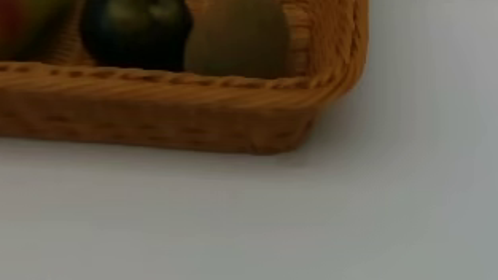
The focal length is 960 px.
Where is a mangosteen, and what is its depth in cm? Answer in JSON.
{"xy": [136, 16], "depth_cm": 55.6}
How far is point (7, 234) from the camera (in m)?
0.537
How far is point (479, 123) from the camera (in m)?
0.626
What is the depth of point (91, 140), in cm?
58.5
